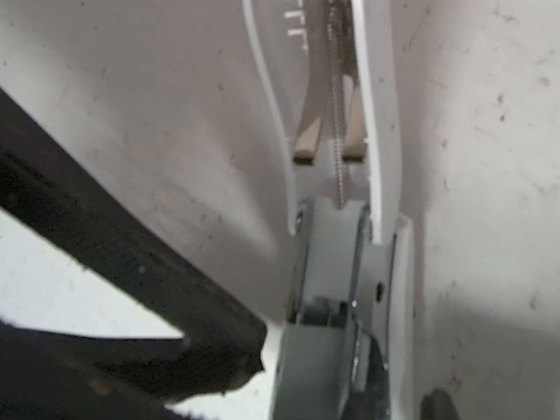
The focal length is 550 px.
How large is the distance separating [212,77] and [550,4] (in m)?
0.094

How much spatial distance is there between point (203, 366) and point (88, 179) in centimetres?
4.2

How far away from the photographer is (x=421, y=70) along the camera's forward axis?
117mm

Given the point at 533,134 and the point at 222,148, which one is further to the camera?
the point at 222,148

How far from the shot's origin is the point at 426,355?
118 millimetres

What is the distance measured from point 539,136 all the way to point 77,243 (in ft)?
0.291

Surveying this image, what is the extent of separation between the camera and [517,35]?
103 mm

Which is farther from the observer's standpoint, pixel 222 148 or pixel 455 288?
pixel 222 148

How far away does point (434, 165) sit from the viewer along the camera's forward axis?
0.378 feet

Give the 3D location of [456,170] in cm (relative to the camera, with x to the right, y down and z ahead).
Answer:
(3.8, -0.8, 11.2)

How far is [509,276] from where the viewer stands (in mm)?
106

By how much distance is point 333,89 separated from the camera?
0.105 metres

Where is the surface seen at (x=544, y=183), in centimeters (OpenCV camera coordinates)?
(5.2, -0.5, 10.1)

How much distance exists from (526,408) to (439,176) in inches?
1.76

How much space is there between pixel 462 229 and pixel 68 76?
14.4cm

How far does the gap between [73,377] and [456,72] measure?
0.084 metres

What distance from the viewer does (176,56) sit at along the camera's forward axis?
16.7 centimetres

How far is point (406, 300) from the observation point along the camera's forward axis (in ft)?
0.376

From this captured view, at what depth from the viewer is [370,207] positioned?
108 mm

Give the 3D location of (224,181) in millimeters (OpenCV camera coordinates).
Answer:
(-13, -8, 154)
